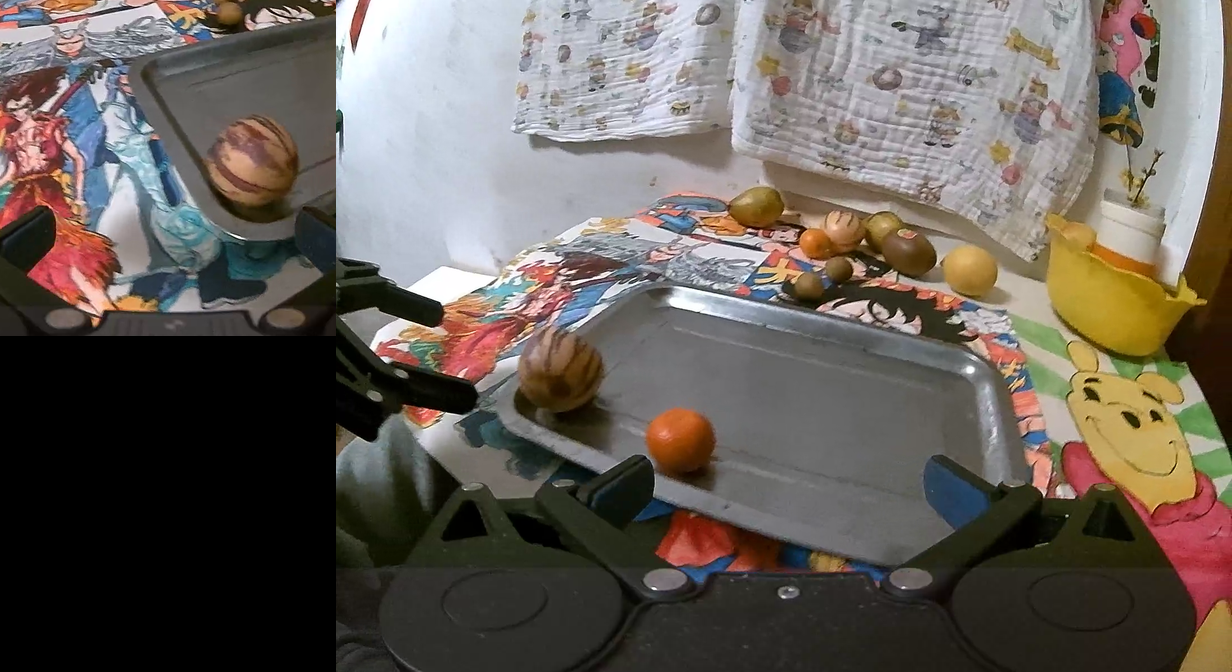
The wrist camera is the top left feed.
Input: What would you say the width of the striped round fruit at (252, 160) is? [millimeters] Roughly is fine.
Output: 49 millimetres
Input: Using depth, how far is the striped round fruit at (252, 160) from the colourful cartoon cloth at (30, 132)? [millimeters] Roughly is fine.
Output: 168 millimetres
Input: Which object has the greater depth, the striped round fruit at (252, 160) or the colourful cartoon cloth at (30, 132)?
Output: the colourful cartoon cloth
